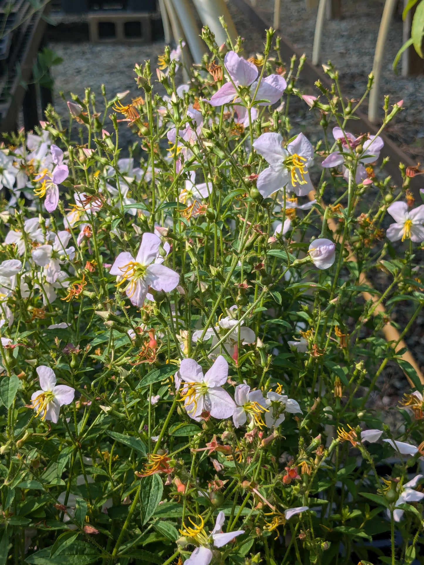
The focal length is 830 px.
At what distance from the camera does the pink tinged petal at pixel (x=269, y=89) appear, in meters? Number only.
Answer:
0.538
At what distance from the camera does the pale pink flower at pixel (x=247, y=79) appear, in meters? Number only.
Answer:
0.528
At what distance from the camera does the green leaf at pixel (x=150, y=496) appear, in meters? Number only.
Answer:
0.480
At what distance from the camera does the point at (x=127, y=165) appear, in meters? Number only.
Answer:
0.765
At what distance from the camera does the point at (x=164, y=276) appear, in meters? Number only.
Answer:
0.480
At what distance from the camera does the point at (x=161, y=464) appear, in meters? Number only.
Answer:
0.467
